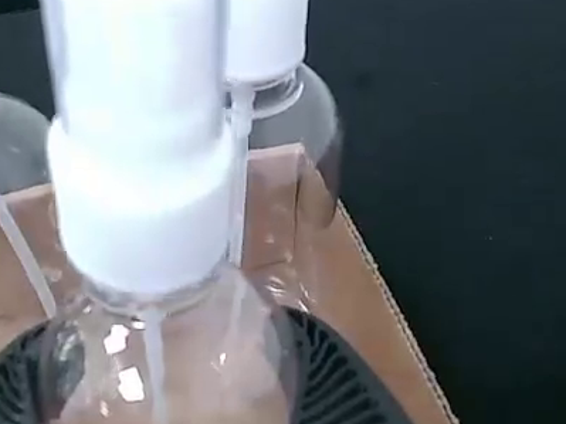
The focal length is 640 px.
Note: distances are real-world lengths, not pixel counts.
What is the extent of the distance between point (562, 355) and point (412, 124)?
0.361 feet

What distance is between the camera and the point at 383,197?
24.6cm

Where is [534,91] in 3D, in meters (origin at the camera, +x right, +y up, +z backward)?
(0.103, 0.049, -0.284)

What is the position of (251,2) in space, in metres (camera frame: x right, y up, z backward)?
(-0.006, 0.039, -0.123)

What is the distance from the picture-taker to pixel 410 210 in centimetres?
24.1

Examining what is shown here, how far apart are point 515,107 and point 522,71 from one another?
0.082 feet

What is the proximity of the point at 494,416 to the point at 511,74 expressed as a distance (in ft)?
0.53

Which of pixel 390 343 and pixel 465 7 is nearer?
pixel 390 343

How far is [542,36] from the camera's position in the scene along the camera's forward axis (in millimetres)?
310

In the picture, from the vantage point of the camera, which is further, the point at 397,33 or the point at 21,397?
the point at 397,33

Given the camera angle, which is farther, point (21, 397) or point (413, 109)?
point (413, 109)

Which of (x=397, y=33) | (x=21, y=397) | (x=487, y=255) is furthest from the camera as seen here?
(x=397, y=33)

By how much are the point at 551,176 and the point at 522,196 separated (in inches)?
0.61

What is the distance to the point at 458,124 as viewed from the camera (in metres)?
0.27

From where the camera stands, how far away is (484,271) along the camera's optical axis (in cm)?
22.2

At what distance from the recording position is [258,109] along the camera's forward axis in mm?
139

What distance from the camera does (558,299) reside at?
215 mm

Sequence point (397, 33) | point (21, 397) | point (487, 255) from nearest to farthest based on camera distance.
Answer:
1. point (21, 397)
2. point (487, 255)
3. point (397, 33)

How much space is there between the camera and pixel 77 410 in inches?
4.04

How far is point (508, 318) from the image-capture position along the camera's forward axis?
21.0 cm

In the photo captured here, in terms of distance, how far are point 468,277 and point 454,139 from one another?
68 millimetres

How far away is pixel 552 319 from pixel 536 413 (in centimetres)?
3.3

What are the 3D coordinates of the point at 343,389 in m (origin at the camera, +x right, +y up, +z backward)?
(0.010, -0.029, -0.106)
